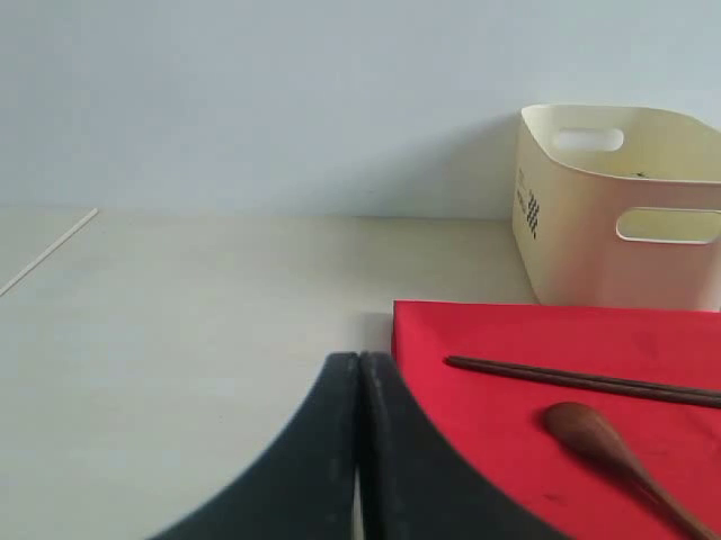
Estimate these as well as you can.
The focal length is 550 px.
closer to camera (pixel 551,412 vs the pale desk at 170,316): pixel 551,412
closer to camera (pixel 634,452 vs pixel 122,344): pixel 634,452
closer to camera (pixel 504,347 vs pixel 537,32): pixel 504,347
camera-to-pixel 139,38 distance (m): 0.620
